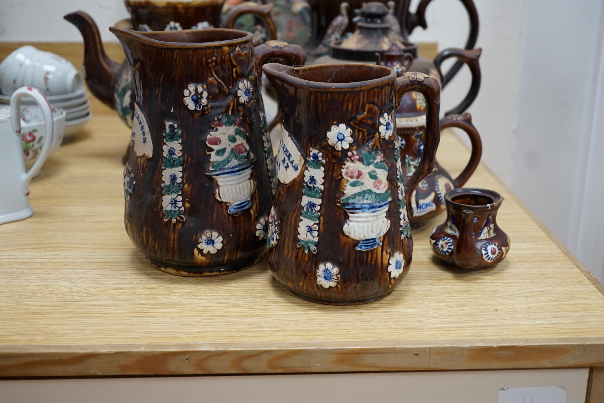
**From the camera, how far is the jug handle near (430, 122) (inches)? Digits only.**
33.2

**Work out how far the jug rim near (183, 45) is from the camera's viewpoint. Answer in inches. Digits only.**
31.8

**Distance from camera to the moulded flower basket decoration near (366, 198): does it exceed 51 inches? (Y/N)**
N

